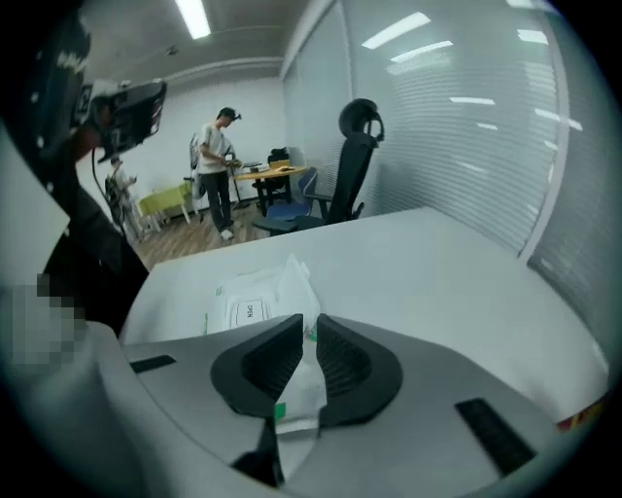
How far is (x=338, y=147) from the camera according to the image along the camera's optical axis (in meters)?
1.093

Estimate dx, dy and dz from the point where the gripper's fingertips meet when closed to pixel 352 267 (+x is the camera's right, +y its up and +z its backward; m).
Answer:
(0.082, 0.009, -0.159)

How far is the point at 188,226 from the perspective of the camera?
238.9 centimetres

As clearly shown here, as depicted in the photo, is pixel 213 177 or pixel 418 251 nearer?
pixel 418 251

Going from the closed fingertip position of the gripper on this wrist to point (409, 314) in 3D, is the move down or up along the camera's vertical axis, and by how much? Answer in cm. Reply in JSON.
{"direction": "down", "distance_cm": 4.7}

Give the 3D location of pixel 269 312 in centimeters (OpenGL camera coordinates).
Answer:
(-4.5, -7.3, -14.7)

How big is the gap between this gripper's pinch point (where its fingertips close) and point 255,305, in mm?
74

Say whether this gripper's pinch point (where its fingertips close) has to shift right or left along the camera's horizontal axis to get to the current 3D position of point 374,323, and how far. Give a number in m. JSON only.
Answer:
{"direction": "right", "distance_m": 0.090}

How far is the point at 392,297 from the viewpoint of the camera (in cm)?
20.6

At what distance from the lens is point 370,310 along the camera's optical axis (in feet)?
0.627

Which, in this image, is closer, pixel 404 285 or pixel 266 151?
pixel 404 285

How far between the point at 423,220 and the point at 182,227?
355.7 centimetres

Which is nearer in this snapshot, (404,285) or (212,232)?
(404,285)

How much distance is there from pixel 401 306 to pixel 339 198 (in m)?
0.463

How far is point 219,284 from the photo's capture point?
0.235 meters

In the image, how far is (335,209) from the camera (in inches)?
23.52

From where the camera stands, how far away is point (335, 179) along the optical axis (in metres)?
1.296

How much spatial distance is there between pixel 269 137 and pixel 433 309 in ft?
11.140

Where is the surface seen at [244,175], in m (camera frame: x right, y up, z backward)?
(-0.843, 0.860, -1.662)

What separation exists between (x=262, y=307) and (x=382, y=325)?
0.153 m

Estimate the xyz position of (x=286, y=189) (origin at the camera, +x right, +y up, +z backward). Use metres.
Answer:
(-0.366, 0.788, -2.023)

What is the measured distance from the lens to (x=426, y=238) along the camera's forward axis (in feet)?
1.107

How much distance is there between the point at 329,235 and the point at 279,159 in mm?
2951

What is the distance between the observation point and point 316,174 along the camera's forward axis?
1.168m

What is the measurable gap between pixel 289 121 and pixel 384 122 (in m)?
2.234

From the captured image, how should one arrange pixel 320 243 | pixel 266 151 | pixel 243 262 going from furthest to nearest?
pixel 266 151
pixel 320 243
pixel 243 262

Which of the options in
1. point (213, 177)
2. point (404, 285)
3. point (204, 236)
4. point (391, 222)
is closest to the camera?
point (404, 285)
